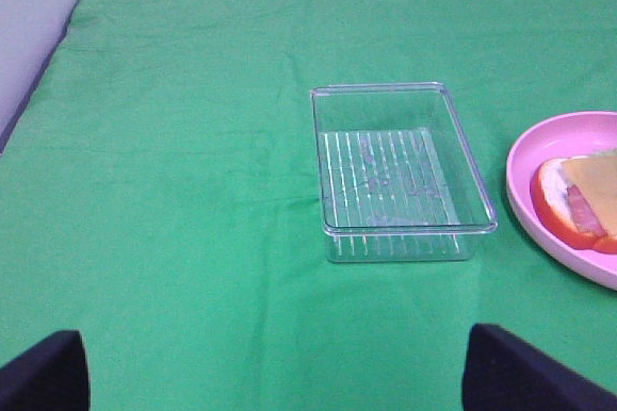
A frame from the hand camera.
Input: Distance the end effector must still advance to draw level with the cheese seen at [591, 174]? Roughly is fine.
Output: Looking down the gripper's axis, the fingertips are behind the cheese seen at [591, 174] by 34 cm.
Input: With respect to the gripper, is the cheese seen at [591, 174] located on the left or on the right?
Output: With the gripper as reference, the cheese seen at [591, 174] sits to the right.
